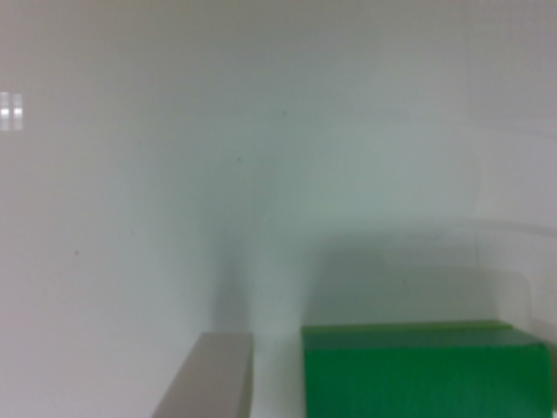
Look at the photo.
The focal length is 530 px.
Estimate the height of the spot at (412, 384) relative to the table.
Its height is 2.5 centimetres.
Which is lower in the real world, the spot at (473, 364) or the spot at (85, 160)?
It's the spot at (85, 160).
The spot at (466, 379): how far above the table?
It's 2.5 centimetres up.
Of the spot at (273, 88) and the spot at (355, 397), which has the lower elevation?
It's the spot at (273, 88).
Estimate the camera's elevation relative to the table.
It's 16.4 centimetres up.
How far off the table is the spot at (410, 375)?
It's 2.5 centimetres up.
